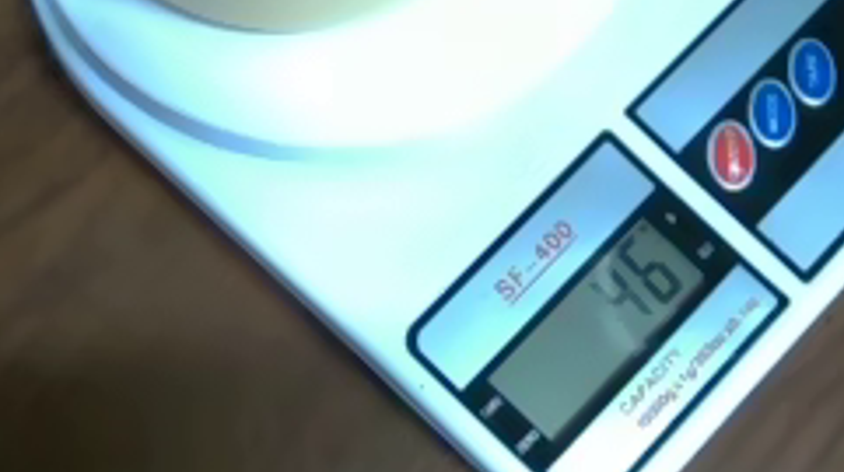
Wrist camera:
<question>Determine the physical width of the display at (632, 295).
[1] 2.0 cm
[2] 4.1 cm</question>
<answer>1</answer>
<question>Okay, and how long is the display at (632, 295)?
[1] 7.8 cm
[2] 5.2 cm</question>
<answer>2</answer>
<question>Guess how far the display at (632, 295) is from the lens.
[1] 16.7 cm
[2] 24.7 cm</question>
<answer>2</answer>
